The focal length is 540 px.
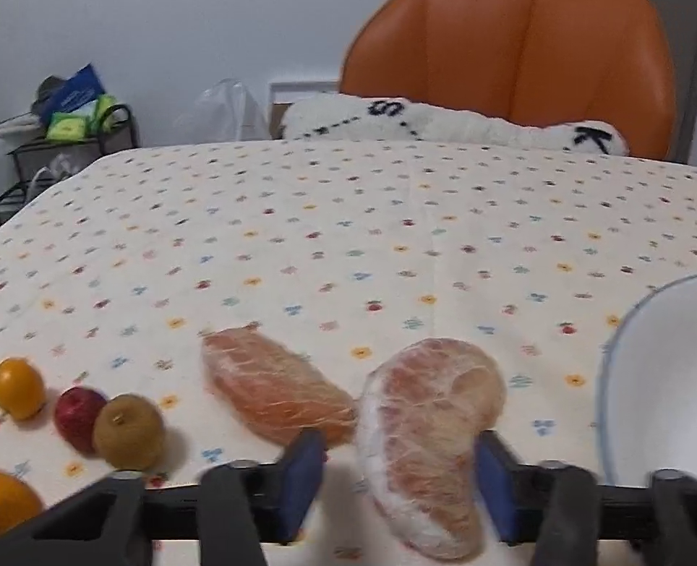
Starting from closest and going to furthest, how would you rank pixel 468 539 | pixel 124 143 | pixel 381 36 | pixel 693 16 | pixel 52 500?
pixel 468 539 < pixel 52 500 < pixel 381 36 < pixel 693 16 < pixel 124 143

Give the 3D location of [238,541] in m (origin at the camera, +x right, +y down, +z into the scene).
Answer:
(-0.016, 0.037, 0.070)

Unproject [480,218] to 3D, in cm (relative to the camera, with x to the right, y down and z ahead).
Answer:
(8.0, -4.0, 32.1)

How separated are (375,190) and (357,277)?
0.110 m

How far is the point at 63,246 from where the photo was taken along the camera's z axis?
0.326 meters

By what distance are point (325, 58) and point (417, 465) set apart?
1.606 meters

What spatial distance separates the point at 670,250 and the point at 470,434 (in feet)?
0.659

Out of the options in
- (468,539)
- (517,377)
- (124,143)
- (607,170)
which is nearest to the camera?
(468,539)

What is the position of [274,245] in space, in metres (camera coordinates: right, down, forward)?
(-0.042, -0.021, 0.305)

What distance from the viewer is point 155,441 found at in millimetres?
170

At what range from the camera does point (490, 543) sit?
0.145 meters

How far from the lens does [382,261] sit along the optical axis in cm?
28.3

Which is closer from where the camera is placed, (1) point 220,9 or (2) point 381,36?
(2) point 381,36

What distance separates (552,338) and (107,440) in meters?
0.183

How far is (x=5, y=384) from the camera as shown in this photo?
0.616 feet

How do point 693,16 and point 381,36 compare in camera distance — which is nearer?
point 381,36

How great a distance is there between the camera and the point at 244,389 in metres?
0.181

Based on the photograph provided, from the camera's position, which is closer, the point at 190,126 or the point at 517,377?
the point at 517,377

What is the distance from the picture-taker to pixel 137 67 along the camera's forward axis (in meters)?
1.643

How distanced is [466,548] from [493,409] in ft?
0.192

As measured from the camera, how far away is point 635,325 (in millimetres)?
167

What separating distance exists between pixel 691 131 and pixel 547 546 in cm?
185.6

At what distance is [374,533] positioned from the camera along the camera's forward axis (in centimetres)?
15.2
